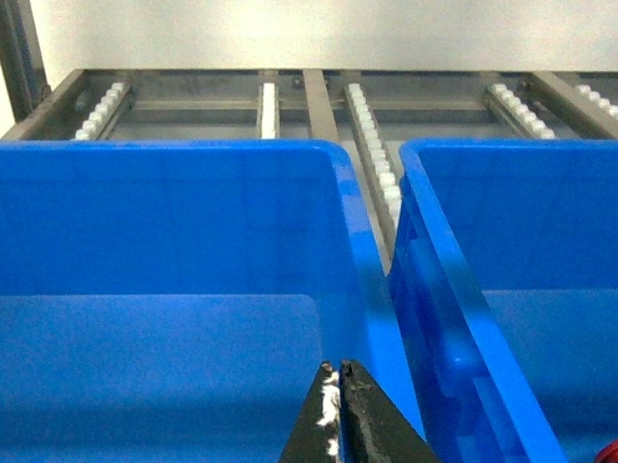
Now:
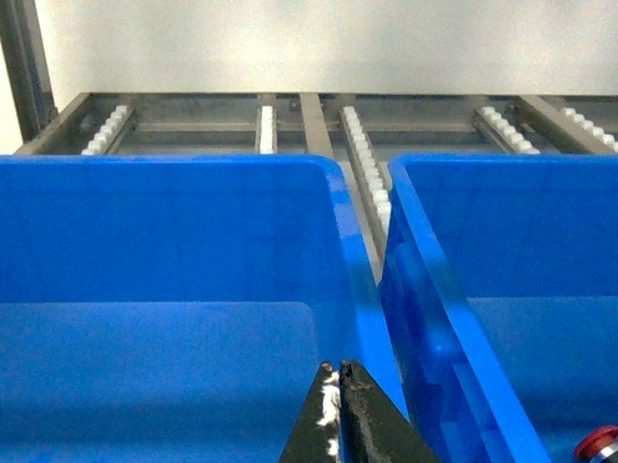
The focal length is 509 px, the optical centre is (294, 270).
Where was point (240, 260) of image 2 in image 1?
[240, 251]
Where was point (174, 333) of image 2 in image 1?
[171, 329]
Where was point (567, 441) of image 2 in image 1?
[587, 447]
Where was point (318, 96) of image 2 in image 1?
[323, 73]
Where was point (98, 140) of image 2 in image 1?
[92, 120]
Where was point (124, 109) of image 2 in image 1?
[120, 86]
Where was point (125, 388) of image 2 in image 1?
[120, 388]
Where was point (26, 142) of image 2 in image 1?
[18, 122]
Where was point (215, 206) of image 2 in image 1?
[213, 195]
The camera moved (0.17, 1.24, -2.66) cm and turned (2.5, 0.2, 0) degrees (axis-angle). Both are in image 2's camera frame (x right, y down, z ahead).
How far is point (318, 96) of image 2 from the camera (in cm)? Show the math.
Same point in image 1: (323, 73)
Lens distortion: small
With the camera's turn undone = (323, 73) rotated by (-2.5, -0.2, 0) degrees = (321, 98)
Disparity in x = 321 - 318 = 3 px, too small to triangulate
Depth ~ 98.9 cm
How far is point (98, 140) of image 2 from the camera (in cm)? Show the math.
Same point in image 1: (92, 120)
Lens distortion: small
With the camera's turn undone = (92, 120) rotated by (-2.5, -0.2, 0) degrees = (92, 144)
Disparity in x = 92 - 98 = -6 px, too small to triangulate
Depth ~ 86.1 cm
